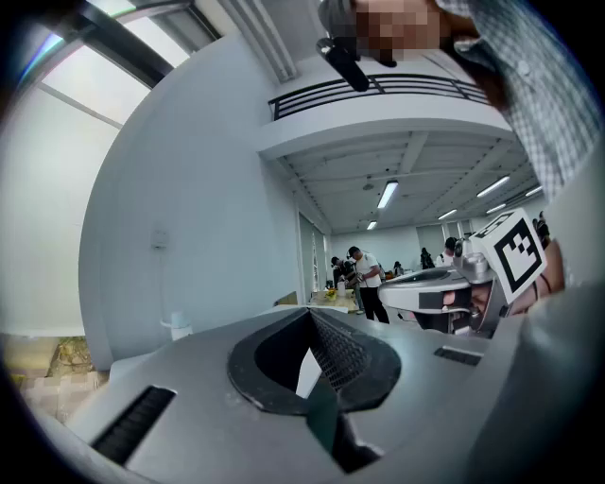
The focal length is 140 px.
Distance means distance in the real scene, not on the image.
The vector from the point at <304, 267> to the point at <349, 144> has a length of two hundred thirty centimetres.
The actual distance between the point at <368, 246> and the point at <406, 192> is close to two hundred three centimetres.
Seen from the camera, the point at <406, 192> lies at a depth of two hundred seventy-one centimetres.
The depth at the point at <434, 225> is three hundred sixty-eight centimetres.
In camera coordinates, the point at <304, 267> has a depth of two hundred ninety-one centimetres.
